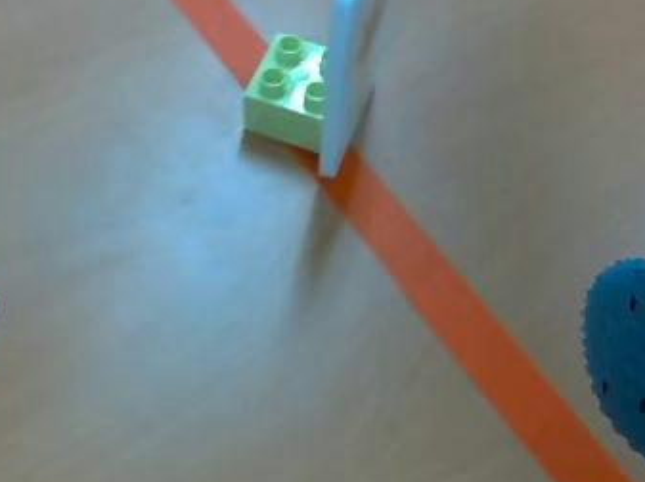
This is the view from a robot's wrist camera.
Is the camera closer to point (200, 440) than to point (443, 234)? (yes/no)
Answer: yes
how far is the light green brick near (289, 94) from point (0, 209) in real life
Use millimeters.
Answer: about 101 mm
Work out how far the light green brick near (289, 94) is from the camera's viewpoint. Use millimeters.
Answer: about 248 mm
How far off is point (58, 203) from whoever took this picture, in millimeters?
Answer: about 237 mm
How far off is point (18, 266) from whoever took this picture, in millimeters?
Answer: about 226 mm
